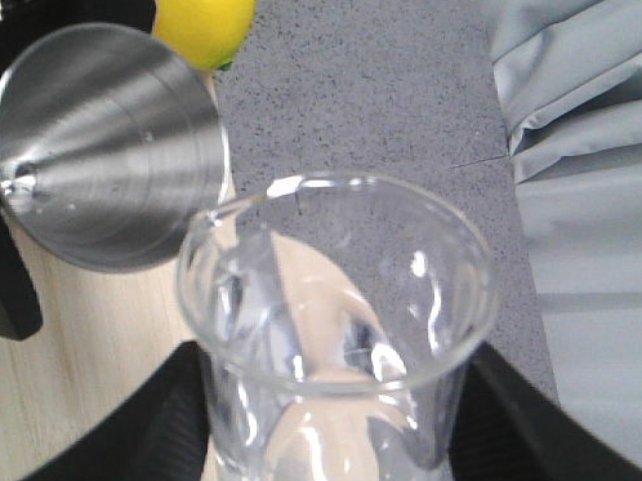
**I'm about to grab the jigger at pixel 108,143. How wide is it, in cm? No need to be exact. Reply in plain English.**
In reality, the jigger at pixel 108,143 is 4 centimetres wide.

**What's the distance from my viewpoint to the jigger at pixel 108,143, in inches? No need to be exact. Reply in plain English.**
Measured from the camera, the jigger at pixel 108,143 is 5 inches away.

